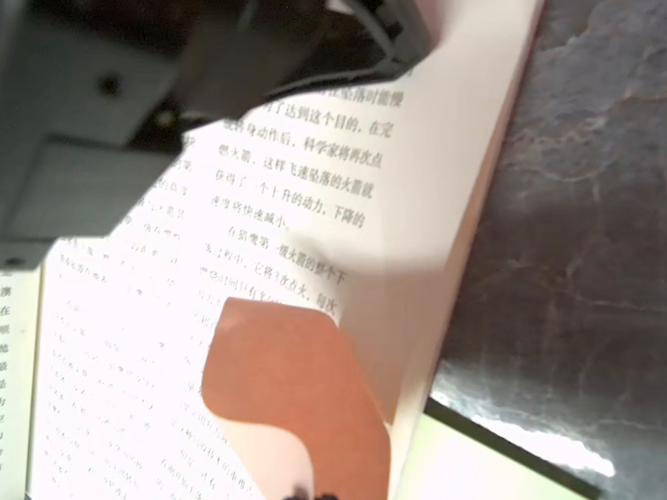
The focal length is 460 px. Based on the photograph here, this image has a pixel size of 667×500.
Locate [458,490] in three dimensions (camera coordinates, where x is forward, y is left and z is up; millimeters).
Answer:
(145, -38, -70)

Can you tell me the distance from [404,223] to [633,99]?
63 millimetres

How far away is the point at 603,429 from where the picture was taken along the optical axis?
0.13 m

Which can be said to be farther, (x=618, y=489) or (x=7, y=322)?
(x=7, y=322)

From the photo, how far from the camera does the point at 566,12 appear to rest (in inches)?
4.86

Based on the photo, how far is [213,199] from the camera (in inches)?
6.45

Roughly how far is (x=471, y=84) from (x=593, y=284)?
6.0cm

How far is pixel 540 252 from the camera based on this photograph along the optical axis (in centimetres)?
13.1

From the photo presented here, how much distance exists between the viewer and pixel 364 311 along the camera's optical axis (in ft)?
0.49

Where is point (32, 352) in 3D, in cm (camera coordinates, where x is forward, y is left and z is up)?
(21.0, 14.4, -4.6)

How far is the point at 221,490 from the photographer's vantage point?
0.18 m

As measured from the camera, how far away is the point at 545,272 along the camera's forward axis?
131 millimetres

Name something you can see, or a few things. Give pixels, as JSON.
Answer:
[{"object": "pink sticky note", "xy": [296, 383]}]

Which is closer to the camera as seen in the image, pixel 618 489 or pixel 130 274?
pixel 618 489

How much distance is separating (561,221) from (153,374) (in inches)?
6.14

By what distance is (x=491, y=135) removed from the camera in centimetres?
13.2

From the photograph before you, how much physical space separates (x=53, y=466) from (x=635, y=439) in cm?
23.9

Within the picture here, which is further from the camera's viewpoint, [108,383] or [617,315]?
[108,383]
